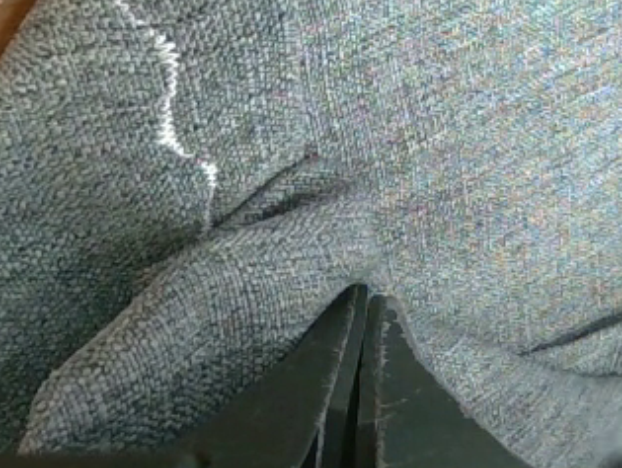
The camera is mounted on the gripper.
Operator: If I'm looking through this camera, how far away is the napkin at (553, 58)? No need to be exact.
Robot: 164 millimetres.
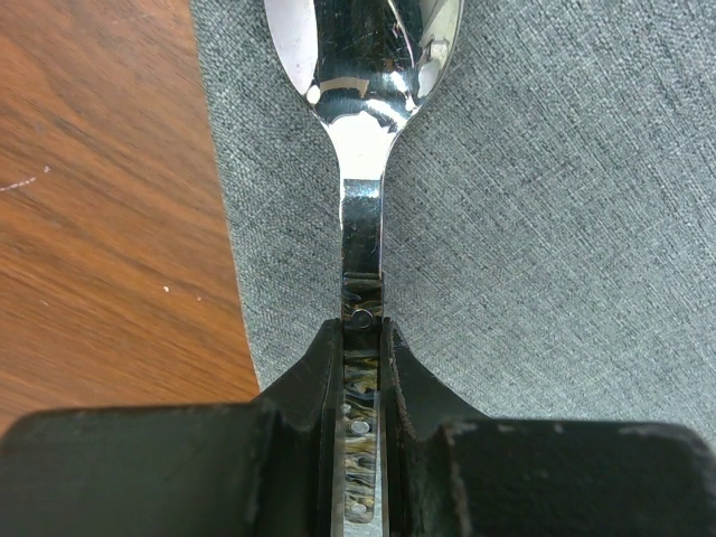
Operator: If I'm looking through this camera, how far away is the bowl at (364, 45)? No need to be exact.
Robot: 92 millimetres.
